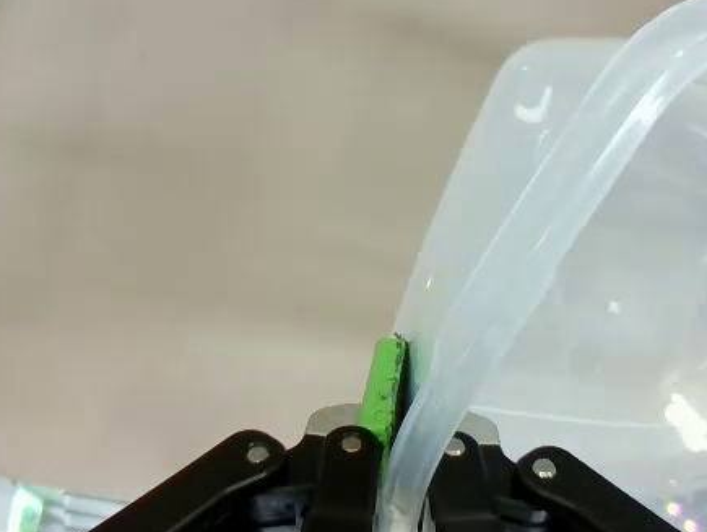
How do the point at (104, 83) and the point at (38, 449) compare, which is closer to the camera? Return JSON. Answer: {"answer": "point at (104, 83)"}
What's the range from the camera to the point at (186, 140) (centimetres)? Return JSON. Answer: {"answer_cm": 34.9}
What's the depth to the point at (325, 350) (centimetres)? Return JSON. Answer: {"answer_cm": 42.7}
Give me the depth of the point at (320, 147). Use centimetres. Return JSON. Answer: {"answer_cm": 37.2}
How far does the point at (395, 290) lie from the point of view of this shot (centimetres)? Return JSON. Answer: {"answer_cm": 42.4}
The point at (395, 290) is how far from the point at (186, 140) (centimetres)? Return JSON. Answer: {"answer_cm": 18.0}
